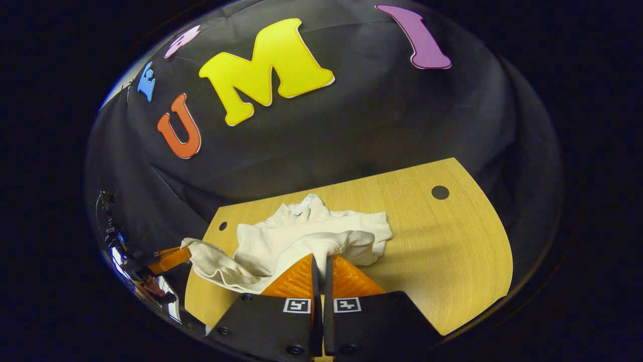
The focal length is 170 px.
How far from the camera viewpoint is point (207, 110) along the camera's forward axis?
1.257 ft

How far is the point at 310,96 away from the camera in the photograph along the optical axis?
36.8 cm

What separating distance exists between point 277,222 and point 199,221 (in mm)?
749

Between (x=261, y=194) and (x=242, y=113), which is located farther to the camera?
(x=261, y=194)

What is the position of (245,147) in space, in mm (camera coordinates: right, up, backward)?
(-263, 148, -496)

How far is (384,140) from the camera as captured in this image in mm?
451

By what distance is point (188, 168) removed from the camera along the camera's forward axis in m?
0.583

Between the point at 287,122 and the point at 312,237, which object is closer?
the point at 312,237

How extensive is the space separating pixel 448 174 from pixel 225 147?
786 millimetres

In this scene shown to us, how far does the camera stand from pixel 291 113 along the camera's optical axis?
0.407 meters

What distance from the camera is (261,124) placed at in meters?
0.436

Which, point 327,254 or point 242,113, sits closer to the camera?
point 327,254

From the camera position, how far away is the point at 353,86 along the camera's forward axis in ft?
1.108

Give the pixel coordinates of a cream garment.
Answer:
(301, 236)

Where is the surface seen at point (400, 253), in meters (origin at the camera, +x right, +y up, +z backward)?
(0.182, -0.181, -0.314)

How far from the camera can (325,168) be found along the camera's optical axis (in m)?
0.548

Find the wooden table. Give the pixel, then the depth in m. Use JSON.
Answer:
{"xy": [452, 241], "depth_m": 0.266}

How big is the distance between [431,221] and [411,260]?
0.126 m

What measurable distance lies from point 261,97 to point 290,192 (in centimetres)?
42.5
